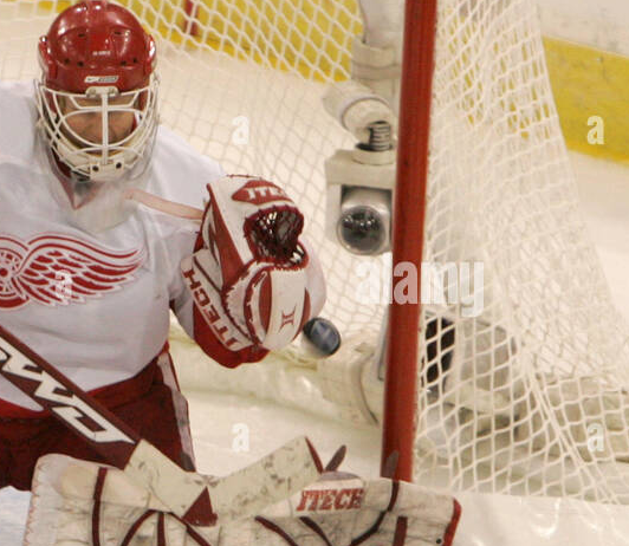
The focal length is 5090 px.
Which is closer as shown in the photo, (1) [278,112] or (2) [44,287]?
(2) [44,287]

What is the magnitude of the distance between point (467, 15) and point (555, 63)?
14.1 ft

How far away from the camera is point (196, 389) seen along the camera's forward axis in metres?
9.68

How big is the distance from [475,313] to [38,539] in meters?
1.41

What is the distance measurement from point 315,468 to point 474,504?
34.0 inches

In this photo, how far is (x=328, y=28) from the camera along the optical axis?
432 inches

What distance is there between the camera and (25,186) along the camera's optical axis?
24.4ft

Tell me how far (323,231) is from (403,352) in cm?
191

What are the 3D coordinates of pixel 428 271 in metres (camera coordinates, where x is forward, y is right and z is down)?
(8.57, 0.19, 0.00)

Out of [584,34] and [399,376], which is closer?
[399,376]

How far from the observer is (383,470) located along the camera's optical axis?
26.0 feet

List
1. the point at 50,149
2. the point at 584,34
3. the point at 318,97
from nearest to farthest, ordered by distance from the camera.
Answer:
1. the point at 50,149
2. the point at 318,97
3. the point at 584,34

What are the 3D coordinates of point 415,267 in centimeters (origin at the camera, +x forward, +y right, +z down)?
(774, 15, -1)

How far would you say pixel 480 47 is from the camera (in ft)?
28.3

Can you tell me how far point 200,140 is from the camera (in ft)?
31.5

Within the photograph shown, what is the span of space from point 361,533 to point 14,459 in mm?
533

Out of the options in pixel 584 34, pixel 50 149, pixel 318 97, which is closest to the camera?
pixel 50 149

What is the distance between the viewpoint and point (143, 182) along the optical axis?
7556 millimetres

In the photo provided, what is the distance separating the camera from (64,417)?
7.49 meters

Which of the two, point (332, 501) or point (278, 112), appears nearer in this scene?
point (332, 501)

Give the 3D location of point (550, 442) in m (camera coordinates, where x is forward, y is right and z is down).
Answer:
(8.42, 0.39, 0.28)

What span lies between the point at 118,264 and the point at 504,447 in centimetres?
121

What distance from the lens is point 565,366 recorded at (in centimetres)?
864
